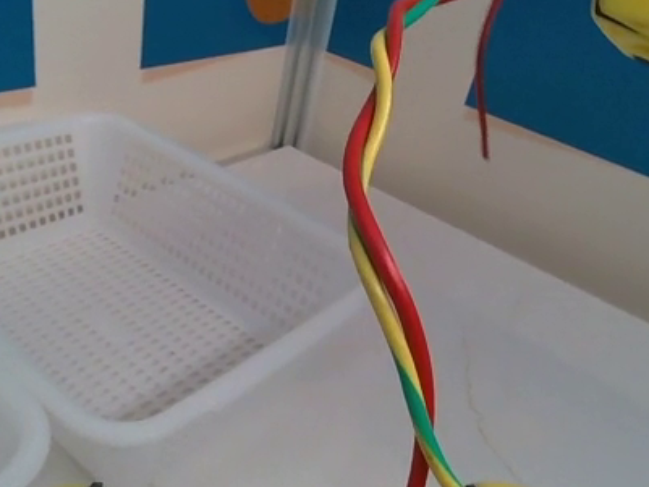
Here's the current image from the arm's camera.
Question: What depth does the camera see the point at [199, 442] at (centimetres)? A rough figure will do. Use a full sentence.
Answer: In this image, the depth of the point at [199, 442] is roughly 42 cm.

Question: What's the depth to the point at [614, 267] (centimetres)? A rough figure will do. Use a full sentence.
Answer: From the lens, the point at [614, 267] is about 74 cm away.

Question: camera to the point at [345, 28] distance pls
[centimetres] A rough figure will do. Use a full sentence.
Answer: The depth of the point at [345, 28] is 84 cm.

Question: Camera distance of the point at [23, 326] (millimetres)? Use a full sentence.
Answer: The depth of the point at [23, 326] is 471 mm.

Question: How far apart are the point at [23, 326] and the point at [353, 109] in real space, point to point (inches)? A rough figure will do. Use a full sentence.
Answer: Measured point to point, the point at [23, 326] and the point at [353, 109] are 21 in apart.

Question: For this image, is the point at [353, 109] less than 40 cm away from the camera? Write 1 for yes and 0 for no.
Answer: 0

